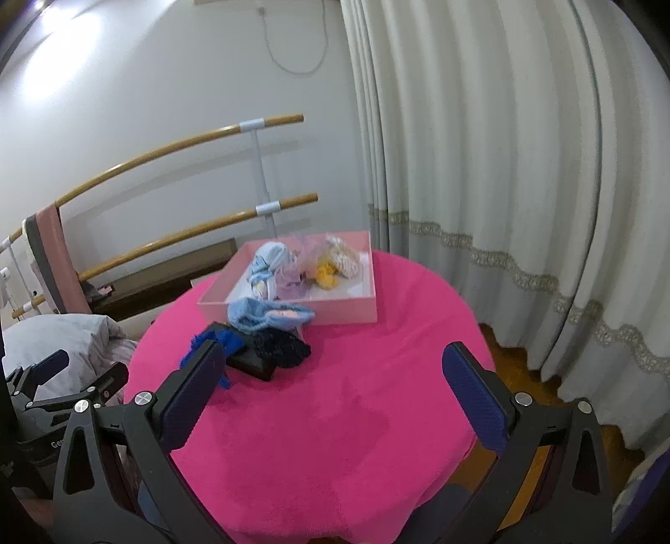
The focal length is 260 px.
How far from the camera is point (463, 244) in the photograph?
46.89 inches

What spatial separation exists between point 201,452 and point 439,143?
1.31m

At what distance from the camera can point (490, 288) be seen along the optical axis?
3.473 ft

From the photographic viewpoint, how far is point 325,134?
61.18 inches

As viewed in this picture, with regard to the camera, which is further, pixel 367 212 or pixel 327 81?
pixel 367 212

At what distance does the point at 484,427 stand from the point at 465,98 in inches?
47.68

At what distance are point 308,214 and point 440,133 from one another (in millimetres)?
1069

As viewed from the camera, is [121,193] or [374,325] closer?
[374,325]

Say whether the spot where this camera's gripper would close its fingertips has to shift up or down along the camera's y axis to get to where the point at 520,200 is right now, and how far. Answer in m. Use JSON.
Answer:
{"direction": "up", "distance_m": 0.311}

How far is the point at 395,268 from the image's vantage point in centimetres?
49.2

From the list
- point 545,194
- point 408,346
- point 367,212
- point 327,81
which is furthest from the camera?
point 367,212

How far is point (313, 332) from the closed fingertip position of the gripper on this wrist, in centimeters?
24.1

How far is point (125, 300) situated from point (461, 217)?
6.220 feet

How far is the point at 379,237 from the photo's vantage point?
173.6 centimetres

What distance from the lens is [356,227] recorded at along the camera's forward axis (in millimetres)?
2008

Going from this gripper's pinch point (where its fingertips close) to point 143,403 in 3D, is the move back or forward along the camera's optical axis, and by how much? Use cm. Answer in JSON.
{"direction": "back", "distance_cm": 7.1}

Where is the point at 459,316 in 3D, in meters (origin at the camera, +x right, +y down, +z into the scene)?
(0.189, 0.068, 0.349)

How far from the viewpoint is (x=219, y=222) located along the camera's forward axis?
1.23 metres

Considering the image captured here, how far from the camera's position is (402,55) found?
0.92m

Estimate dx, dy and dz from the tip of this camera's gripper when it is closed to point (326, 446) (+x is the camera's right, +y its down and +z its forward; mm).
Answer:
(-7, 138, 85)

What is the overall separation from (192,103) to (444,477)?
5.774ft

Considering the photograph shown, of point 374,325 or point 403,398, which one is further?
point 374,325

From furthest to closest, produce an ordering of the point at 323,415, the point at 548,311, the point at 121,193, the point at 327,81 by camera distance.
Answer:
the point at 327,81 → the point at 121,193 → the point at 548,311 → the point at 323,415

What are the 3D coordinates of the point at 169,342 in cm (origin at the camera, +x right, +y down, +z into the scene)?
(-28.2, 12.3, 36.8)

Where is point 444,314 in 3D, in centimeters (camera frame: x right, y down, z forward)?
(16.7, 6.4, 36.1)

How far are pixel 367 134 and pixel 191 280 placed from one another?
4.485 feet

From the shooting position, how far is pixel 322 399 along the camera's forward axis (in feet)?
0.87
